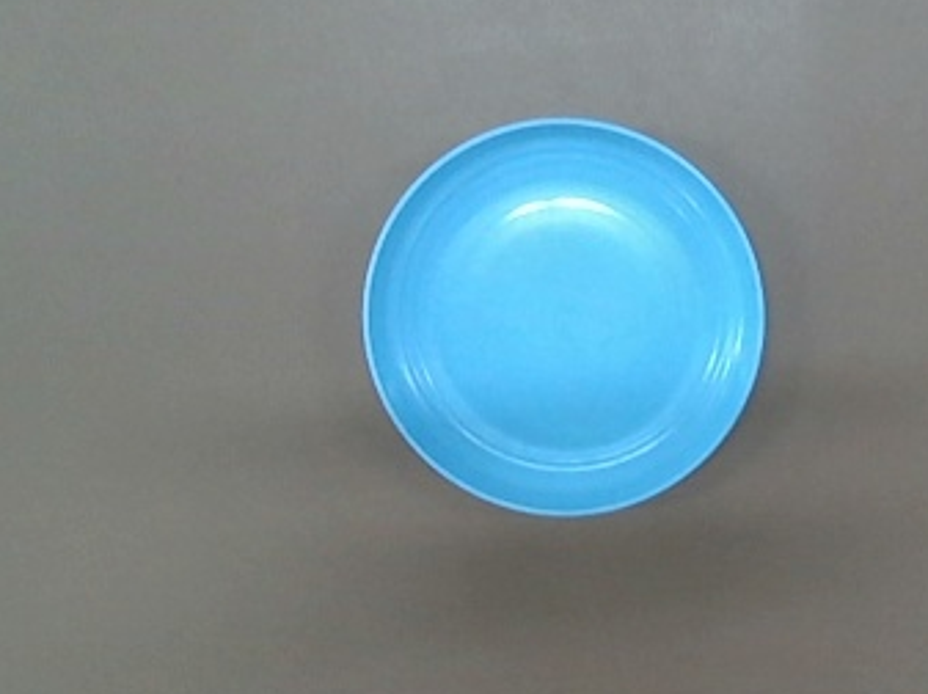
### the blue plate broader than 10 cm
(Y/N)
Y

